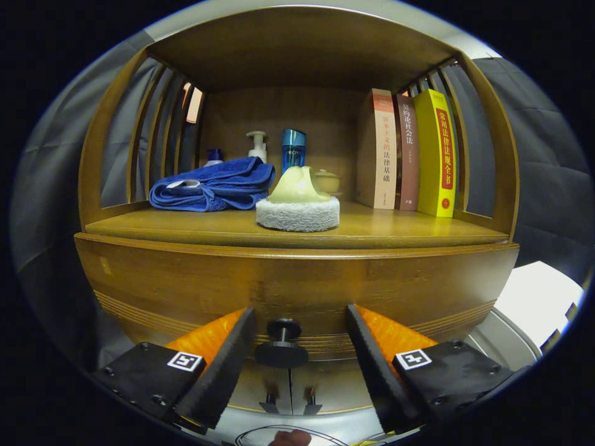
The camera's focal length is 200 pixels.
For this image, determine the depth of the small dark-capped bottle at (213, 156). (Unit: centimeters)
44.5 centimeters from the camera.

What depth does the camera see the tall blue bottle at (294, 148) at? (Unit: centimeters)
Roughly 42.1 centimeters from the viewpoint.

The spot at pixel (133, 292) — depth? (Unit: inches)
The spot at pixel (133, 292) sits about 5.4 inches away.

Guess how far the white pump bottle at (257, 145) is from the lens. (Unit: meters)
I'd estimate 0.447 meters.

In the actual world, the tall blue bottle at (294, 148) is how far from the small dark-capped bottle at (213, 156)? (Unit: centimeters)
approx 19.9 centimeters

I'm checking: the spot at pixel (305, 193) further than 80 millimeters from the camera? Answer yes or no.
Yes

